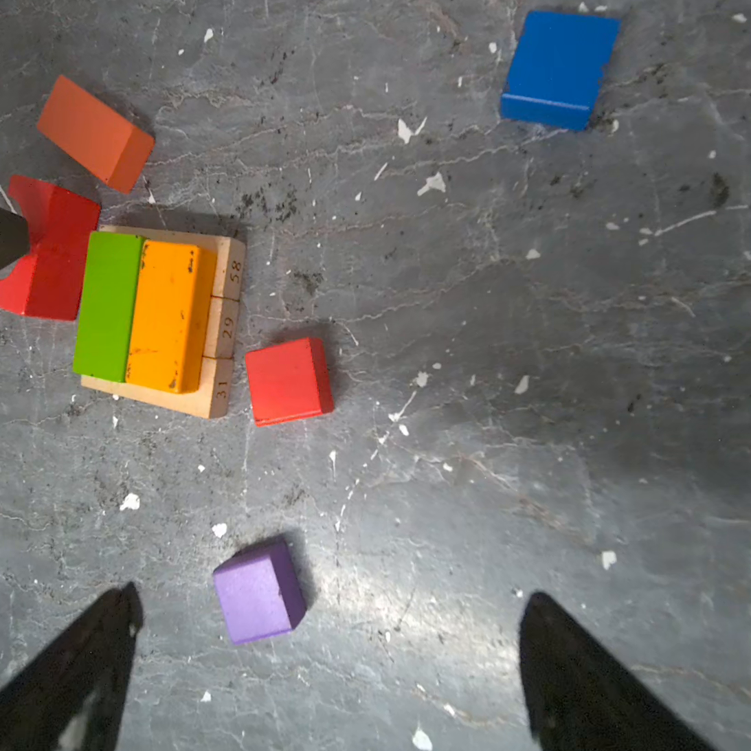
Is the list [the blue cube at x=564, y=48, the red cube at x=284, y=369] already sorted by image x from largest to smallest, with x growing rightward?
yes

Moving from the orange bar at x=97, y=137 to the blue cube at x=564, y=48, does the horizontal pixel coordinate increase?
yes

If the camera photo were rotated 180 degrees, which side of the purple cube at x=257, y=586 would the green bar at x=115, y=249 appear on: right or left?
right

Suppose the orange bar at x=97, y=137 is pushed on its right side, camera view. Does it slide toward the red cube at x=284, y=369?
no

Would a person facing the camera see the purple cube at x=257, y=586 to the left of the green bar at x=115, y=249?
yes

